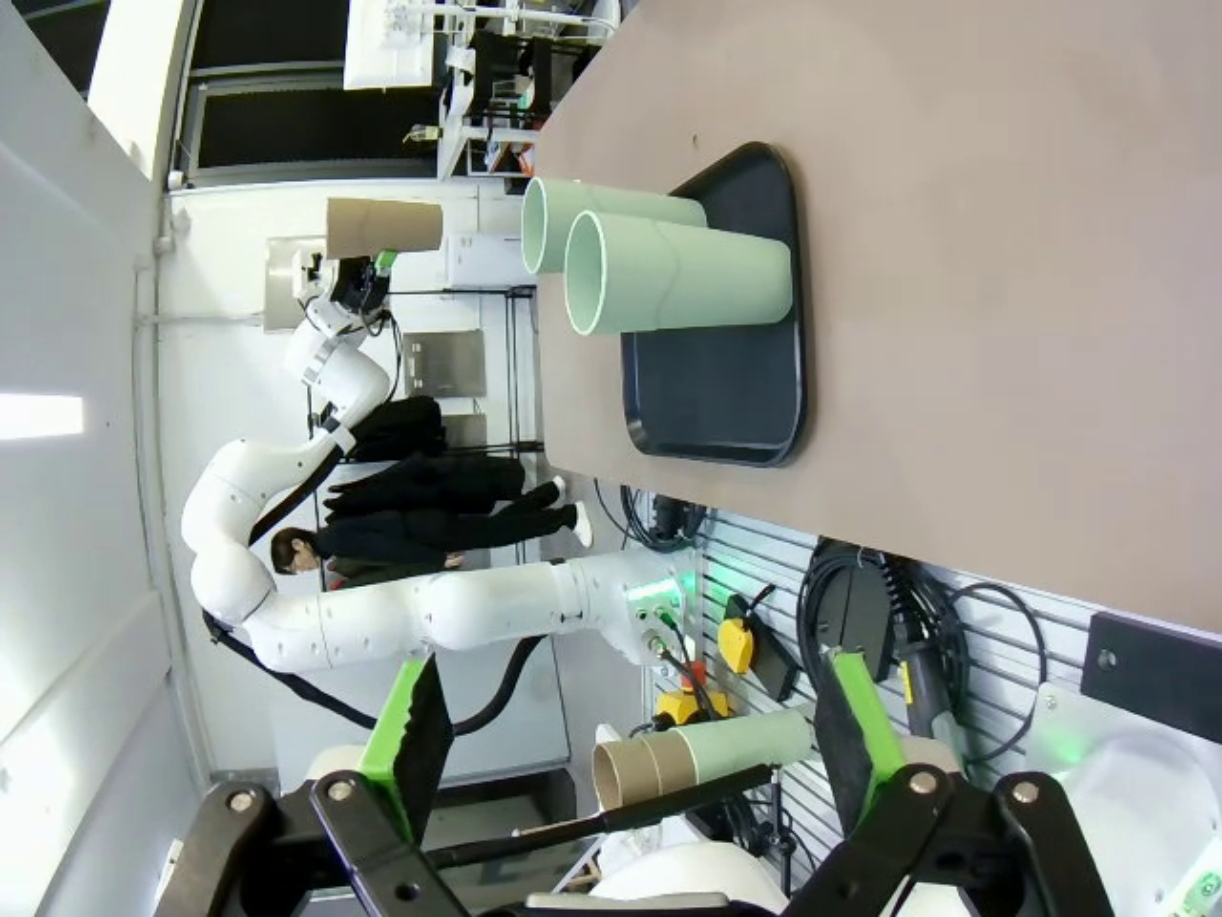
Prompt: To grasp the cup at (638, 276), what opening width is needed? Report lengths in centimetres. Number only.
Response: 7

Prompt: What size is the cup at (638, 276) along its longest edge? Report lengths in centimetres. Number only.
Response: 17

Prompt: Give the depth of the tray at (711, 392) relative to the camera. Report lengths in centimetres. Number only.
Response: 64

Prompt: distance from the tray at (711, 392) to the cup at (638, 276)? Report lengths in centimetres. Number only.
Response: 22

